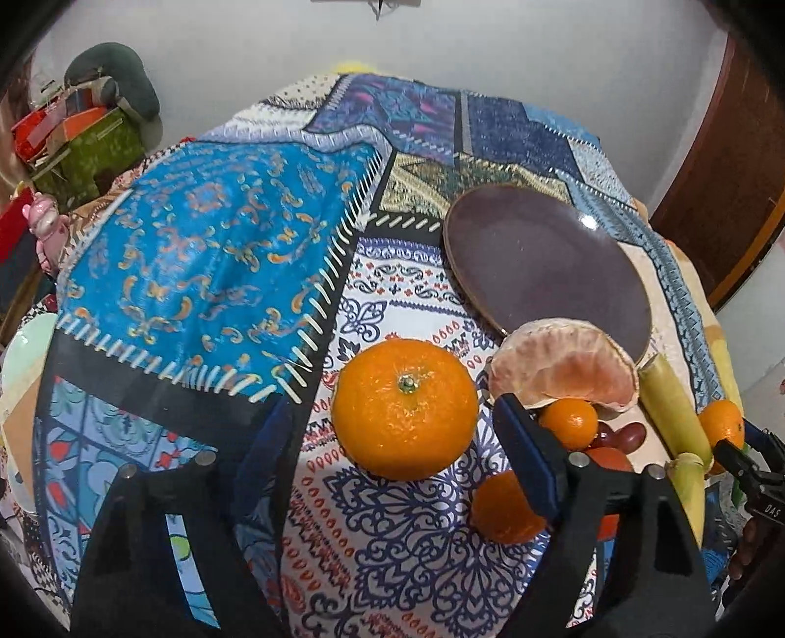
- How do I get the patterned cloth @ [205, 255] to the location of the orange @ [405, 409]? Answer in camera directions: left/right, up/down, forward/back.
A. left 12.4 cm, up 7.2 cm and back 5.5 cm
B. right 12.4 cm, up 7.2 cm and back 5.5 cm
C. right 12.4 cm, down 7.2 cm and back 5.5 cm
D. left 12.4 cm, down 7.2 cm and back 5.5 cm
- C
- From what you can see, is the orange @ [405, 409] narrow enough to fit between fingers opened to 10 cm?
A. No
B. Yes
- B
- Does the orange @ [405, 409] lie closer to the camera than the purple plate @ [544, 265], or farther from it?
A. closer
B. farther
- A
- Choose right or left: which side of the patterned cloth @ [205, 255] is the purple plate @ [544, 265] on in the image?
A. left
B. right
- B
- In the image, is the orange @ [405, 409] down or up with respect to the purple plate @ [544, 265]?
A. up
B. down
- B
